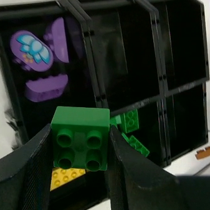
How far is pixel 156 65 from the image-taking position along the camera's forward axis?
0.39 meters

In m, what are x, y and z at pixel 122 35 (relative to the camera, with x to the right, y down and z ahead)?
(0.031, -0.124, 0.438)

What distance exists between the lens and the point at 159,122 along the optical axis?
421 millimetres

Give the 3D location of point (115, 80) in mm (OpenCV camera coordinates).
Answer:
(18, -44, 445)

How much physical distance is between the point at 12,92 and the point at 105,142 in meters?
0.18

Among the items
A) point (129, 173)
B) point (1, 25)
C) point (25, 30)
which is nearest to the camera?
point (129, 173)

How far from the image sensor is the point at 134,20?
401 millimetres

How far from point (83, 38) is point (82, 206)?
0.913ft

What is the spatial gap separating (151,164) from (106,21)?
36.7 cm

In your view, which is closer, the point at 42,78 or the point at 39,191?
the point at 39,191

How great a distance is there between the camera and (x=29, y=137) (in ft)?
1.08

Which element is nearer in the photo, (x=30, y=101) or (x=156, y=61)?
(x=30, y=101)

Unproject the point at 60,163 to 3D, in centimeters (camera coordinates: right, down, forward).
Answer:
(-2.5, 3.2, 13.6)

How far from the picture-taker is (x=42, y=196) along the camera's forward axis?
110mm

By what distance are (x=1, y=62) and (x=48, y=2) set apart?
0.386ft

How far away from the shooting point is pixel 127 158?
0.10 metres

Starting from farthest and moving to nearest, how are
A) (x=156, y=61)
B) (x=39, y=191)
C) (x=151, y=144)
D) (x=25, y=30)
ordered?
(x=151, y=144)
(x=156, y=61)
(x=25, y=30)
(x=39, y=191)

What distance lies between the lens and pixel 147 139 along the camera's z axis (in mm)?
463

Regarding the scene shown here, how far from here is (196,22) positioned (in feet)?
1.44

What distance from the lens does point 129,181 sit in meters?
0.07

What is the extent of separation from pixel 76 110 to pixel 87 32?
0.20 meters

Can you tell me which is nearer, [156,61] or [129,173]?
[129,173]

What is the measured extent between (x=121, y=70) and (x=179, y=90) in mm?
106
